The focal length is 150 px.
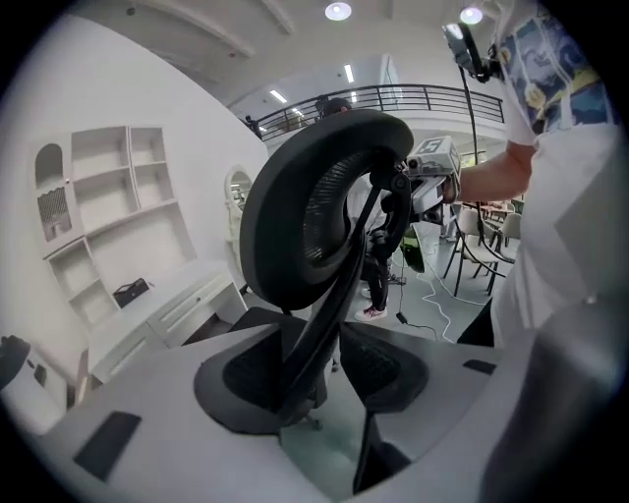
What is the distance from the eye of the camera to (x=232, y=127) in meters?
1.612

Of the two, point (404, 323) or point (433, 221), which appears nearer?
point (433, 221)

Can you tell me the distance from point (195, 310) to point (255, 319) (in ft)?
1.558

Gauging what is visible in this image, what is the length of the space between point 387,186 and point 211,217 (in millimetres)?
1807

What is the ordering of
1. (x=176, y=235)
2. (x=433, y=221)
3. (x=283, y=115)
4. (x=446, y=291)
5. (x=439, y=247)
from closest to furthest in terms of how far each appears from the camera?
(x=433, y=221) → (x=176, y=235) → (x=446, y=291) → (x=439, y=247) → (x=283, y=115)

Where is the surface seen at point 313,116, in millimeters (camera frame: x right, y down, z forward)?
(2, -4352, 3812)

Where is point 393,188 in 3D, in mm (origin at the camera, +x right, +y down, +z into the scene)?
(108, -85, 176)

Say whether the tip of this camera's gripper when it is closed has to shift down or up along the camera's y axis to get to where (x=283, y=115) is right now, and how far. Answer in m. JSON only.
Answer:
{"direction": "up", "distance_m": 4.689}

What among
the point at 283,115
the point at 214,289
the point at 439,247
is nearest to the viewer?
the point at 214,289

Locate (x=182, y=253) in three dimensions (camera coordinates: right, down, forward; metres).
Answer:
(-1.214, 0.027, 1.119)

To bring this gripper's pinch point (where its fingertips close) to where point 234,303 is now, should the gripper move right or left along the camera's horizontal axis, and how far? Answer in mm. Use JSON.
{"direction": "left", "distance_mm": 704}

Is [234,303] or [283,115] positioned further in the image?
[283,115]

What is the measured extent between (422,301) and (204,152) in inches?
112.83

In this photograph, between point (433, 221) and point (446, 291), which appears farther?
point (446, 291)

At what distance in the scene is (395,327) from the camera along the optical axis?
1094 mm

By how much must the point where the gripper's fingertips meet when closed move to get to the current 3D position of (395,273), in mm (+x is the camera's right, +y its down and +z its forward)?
(1080, 244, 1688)

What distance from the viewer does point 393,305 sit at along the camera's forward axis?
1.327 metres

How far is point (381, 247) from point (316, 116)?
5.582m

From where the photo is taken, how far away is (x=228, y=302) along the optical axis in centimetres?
121.8

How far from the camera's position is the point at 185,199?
3.748 ft

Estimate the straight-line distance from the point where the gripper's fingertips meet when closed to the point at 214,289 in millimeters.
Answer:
1028

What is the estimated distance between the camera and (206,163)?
134.0 cm

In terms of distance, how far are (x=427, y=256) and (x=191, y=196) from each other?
319.4cm

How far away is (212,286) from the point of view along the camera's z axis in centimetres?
85.7

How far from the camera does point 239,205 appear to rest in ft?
6.049

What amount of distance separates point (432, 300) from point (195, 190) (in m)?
2.718

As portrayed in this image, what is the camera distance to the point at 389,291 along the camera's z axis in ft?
4.967
